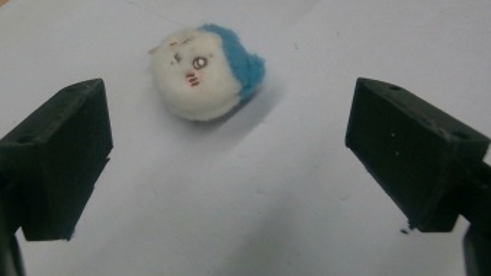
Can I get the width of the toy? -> about 5.0 centimeters
